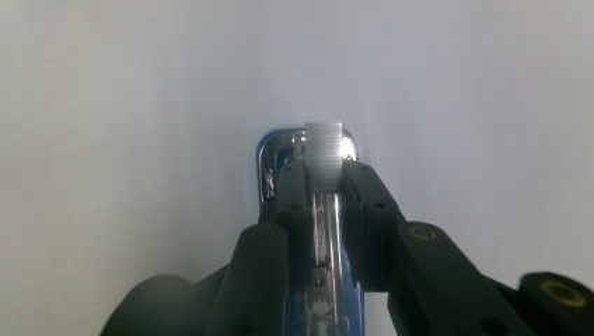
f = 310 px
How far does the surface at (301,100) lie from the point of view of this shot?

182 mm.

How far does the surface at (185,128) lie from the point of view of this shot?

180 mm.

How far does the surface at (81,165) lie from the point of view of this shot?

179 mm.

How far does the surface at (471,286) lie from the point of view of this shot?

52 mm.

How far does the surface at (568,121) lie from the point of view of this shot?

184 mm.

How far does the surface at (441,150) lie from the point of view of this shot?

182 mm.

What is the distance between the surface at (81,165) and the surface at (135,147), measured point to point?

33 mm.

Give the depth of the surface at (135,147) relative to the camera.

179 mm.

